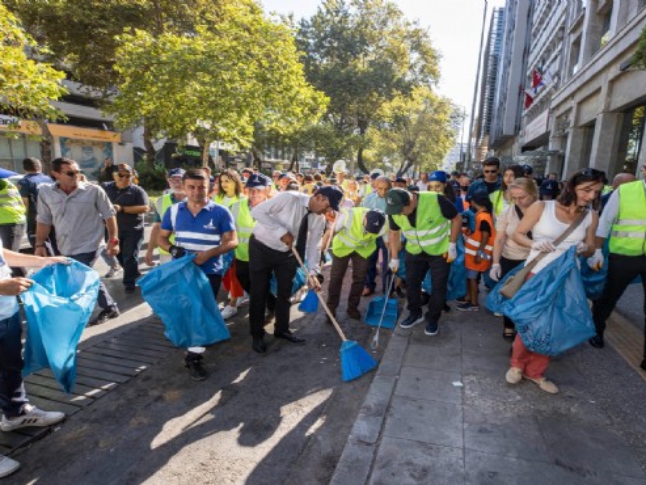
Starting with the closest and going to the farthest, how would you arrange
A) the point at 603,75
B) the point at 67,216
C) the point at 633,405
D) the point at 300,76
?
the point at 633,405
the point at 67,216
the point at 603,75
the point at 300,76

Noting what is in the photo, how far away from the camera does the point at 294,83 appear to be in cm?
1647

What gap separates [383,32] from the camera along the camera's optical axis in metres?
30.6

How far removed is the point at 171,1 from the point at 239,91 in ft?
23.6

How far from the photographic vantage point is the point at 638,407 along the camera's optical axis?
9.65 feet

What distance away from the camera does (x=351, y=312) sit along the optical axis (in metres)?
5.08

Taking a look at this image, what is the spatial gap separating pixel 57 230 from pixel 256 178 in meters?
2.25

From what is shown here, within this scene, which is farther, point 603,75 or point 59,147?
point 59,147

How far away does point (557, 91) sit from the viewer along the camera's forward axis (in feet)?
57.4

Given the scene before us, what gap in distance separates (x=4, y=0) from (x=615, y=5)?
70.2 feet

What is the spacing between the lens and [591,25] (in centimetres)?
1319

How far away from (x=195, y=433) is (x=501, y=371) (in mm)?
2604

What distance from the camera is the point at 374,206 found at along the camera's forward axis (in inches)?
250

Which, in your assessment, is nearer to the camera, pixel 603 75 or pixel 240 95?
pixel 603 75

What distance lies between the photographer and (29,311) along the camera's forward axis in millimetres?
2732

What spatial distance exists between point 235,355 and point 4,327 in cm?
197

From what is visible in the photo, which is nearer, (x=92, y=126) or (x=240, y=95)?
(x=240, y=95)

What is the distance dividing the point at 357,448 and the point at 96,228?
3.91 metres

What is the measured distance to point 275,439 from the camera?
2.85 m

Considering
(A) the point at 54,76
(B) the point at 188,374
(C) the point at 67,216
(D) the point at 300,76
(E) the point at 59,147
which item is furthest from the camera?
(E) the point at 59,147

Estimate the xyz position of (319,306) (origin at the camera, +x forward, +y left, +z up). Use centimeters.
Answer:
(551, 4, -87)

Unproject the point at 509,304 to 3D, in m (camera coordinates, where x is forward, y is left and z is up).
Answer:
(3.20, -1.53, -0.51)

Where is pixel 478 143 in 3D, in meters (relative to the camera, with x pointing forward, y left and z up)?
(61.40, -24.60, 15.55)
